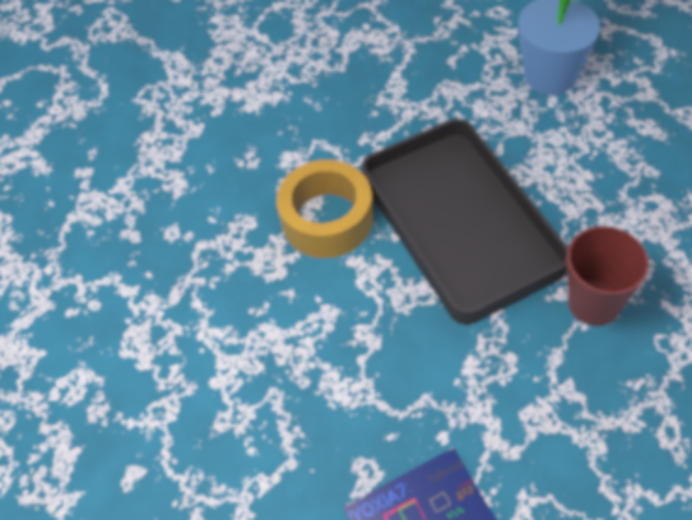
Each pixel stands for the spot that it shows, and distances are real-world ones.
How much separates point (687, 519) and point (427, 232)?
0.418 m

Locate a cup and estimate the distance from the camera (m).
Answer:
(606,270), 0.977 m

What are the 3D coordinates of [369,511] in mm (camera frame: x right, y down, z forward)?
(23, 243, 872)

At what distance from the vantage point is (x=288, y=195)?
1038 mm

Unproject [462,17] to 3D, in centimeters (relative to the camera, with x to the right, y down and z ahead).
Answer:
(16.8, -34.9, 125.0)

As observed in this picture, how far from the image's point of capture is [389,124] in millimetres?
1150

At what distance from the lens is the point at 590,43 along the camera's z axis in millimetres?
1077

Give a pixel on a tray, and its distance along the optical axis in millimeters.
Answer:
(464, 221), 1055 millimeters

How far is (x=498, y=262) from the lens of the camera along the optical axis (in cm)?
102.0

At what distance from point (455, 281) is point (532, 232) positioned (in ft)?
0.376

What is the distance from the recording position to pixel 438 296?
1.000 m

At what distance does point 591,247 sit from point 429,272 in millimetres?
182

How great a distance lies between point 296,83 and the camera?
3.938 ft

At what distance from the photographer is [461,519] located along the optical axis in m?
0.860

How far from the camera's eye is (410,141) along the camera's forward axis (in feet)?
3.602
